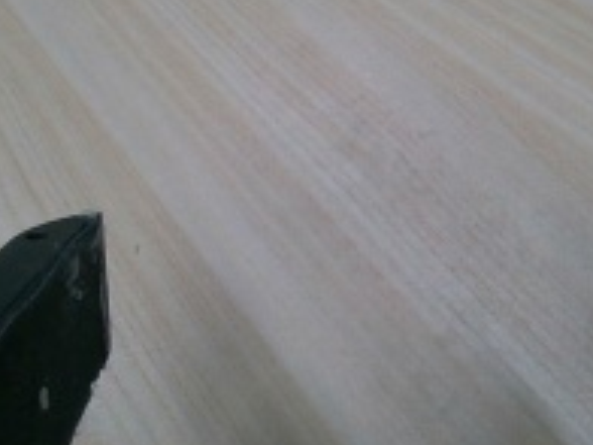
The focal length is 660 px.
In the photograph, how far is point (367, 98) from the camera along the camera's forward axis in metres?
0.162

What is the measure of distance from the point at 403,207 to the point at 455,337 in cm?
3.1

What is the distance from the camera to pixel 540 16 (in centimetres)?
17.1

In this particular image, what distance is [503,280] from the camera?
137 millimetres

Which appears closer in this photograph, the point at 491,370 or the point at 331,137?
the point at 491,370

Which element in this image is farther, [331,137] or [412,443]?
[331,137]

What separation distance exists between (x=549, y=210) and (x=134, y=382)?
95 millimetres

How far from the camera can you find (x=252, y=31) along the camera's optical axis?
0.578ft

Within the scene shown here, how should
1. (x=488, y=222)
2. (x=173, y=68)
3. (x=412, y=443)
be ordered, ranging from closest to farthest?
(x=412, y=443) → (x=488, y=222) → (x=173, y=68)

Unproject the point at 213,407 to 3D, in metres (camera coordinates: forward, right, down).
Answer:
(0.129, -0.016, 0.036)

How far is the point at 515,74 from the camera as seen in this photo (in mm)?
163

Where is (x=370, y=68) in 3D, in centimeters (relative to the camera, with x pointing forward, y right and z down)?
(16.7, 1.9, -3.9)

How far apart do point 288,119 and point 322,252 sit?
1.47 inches

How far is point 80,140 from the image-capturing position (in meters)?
0.163

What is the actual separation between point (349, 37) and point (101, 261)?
0.104 m

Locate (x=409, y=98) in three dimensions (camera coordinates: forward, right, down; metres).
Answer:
(0.161, 0.028, -0.031)

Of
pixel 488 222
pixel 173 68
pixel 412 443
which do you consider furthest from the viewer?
pixel 173 68

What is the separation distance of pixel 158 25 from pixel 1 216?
0.219 ft

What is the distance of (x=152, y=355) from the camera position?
135 mm

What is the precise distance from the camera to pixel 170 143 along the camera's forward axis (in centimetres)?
16.0

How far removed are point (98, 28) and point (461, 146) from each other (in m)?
0.104

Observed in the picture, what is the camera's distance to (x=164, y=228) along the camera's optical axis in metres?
0.149

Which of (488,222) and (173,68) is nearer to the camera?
(488,222)
